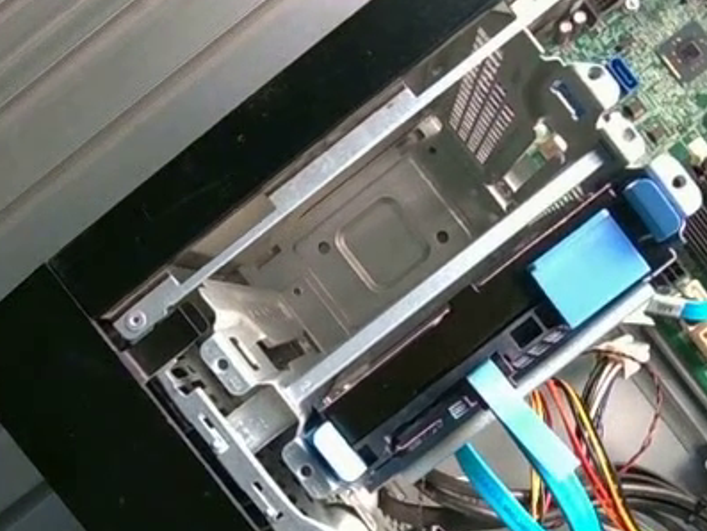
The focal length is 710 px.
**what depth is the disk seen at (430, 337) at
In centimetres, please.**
19.3

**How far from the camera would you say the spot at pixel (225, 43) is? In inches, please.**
14.4

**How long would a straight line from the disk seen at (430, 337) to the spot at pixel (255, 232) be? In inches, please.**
2.2

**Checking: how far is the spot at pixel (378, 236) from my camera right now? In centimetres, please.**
34.9

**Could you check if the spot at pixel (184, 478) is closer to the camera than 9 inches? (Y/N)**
Y

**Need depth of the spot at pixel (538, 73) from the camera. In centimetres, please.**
20.4

